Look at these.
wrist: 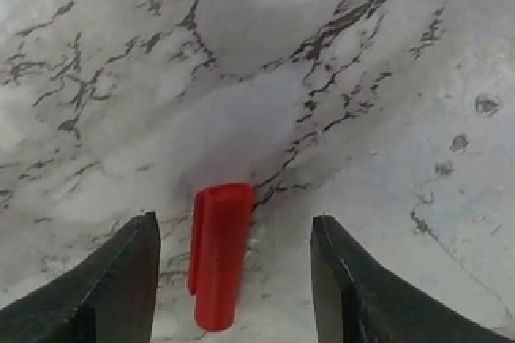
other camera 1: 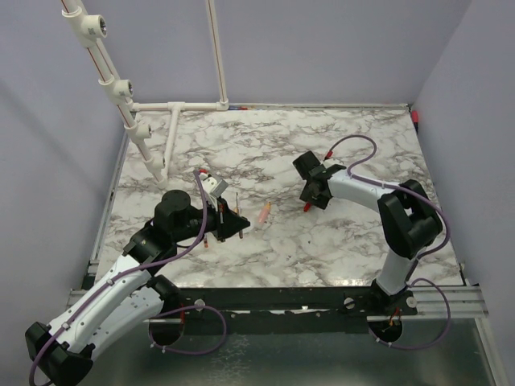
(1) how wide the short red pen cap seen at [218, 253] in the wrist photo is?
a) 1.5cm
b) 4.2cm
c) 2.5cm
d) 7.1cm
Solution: a)
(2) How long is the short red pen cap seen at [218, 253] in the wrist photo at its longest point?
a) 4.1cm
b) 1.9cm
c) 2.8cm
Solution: a)
